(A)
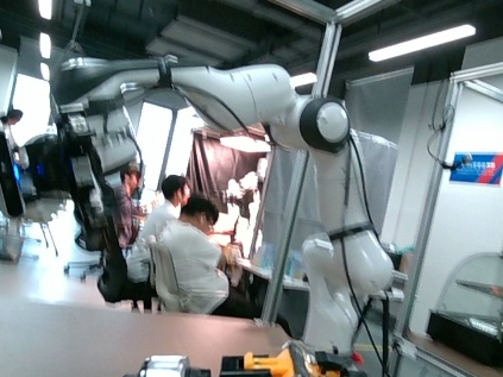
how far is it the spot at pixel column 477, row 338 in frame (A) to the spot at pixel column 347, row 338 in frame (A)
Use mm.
932 mm
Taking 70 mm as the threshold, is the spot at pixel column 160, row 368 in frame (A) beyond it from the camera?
Yes
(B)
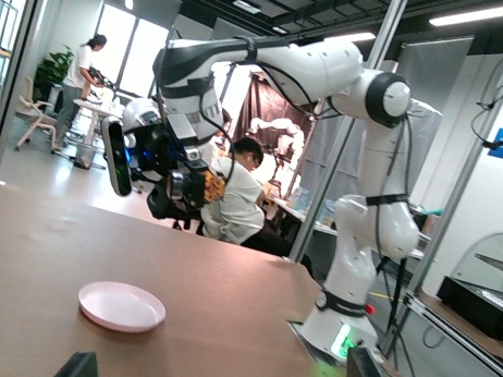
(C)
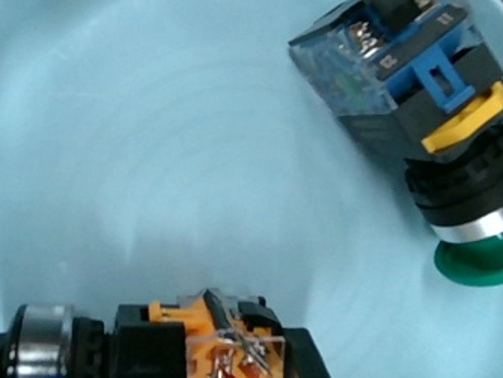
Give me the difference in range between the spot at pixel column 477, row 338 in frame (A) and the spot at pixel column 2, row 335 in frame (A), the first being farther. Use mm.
557 mm
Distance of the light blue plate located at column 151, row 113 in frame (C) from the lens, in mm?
158 mm
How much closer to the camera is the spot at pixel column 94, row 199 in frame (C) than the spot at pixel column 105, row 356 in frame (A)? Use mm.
946 mm
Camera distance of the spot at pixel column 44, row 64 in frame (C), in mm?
149 mm
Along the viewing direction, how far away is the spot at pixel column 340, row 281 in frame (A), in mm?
1003 mm
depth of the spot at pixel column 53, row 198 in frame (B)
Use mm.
1465 mm
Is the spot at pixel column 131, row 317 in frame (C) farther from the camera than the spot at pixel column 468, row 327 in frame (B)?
No
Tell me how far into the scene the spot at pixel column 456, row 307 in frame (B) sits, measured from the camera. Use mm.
1841 mm
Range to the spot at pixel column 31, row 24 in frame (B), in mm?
1324 mm
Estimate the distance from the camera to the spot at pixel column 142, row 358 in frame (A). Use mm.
1131 mm
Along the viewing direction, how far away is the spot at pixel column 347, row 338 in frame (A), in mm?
1017 mm
